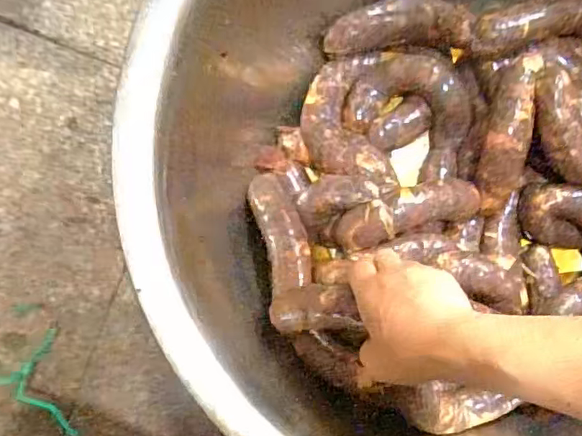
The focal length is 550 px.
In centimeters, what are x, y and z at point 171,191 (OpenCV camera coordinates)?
(-8.7, -1.7, 45.2)

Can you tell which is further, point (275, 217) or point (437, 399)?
point (275, 217)

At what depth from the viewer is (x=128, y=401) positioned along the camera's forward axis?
60.2 centimetres

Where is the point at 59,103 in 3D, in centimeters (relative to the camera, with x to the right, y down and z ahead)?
(-23.5, -11.4, 65.2)

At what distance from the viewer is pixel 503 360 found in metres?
0.307

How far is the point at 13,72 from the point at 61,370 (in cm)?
31.6

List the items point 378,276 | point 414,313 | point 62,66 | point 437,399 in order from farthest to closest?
point 62,66, point 437,399, point 378,276, point 414,313

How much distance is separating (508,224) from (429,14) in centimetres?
21.6

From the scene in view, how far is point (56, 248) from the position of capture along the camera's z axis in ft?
2.064

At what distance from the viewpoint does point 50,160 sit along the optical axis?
646 millimetres

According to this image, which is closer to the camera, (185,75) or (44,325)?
(185,75)

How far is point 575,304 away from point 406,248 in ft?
0.560

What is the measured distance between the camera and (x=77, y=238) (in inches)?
25.01

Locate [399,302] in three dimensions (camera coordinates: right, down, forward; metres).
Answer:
(0.079, 0.061, 0.381)

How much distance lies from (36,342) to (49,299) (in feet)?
0.159

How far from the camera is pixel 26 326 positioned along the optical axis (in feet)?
2.035

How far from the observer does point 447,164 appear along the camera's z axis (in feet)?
1.843

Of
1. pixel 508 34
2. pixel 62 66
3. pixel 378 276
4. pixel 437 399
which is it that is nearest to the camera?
pixel 378 276

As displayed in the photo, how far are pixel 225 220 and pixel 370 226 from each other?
0.132 m

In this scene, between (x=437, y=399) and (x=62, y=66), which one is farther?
(x=62, y=66)

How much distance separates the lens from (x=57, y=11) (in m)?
0.660

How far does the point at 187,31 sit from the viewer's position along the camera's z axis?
43.9 cm

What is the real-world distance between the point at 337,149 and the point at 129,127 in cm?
19.6
